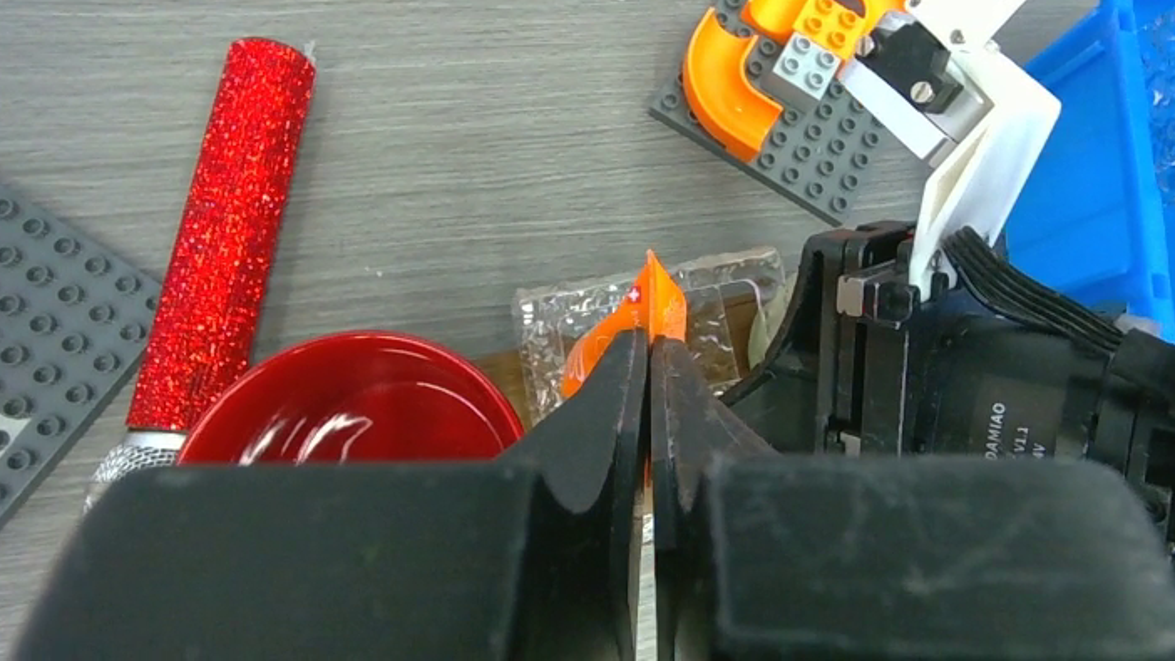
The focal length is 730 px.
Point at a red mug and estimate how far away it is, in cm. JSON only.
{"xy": [310, 394], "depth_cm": 25.7}
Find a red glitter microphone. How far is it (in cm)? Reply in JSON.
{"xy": [226, 241], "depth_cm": 31.6}
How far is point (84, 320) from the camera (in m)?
0.321
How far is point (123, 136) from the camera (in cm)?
35.2
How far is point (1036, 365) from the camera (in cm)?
17.0
